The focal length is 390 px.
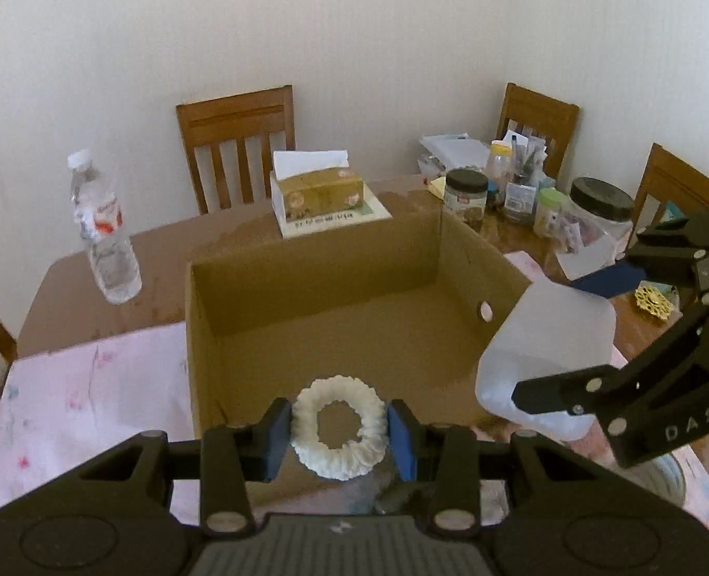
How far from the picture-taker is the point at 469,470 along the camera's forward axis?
0.074 metres

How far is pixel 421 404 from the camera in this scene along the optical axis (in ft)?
1.142

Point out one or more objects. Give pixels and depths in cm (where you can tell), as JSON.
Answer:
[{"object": "cream-white fluffy ring-shaped hair tie", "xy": [340, 434]}, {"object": "yellow-brown tissue box", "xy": [319, 195], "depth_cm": 58.3}, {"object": "open brown cardboard box", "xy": [345, 299], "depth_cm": 45.3}]

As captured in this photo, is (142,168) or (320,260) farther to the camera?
(142,168)

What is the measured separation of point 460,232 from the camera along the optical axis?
0.407 meters

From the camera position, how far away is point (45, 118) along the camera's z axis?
0.888 metres

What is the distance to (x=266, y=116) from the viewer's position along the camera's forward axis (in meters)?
1.169

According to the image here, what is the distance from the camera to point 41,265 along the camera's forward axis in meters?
1.142

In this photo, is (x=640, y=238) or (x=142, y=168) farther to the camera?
(x=142, y=168)

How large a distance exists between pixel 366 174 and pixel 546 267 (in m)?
1.072

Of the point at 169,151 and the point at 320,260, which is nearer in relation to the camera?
the point at 320,260

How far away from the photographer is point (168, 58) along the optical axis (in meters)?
0.975

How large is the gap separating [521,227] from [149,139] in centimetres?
115.0

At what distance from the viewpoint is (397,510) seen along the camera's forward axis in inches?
9.20

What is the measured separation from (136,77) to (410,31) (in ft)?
3.136

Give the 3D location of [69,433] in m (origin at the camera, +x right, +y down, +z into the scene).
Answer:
(-0.295, 0.145, 0.300)

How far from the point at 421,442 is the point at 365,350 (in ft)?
0.994

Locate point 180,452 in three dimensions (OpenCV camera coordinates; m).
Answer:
(-0.045, 0.042, 0.087)
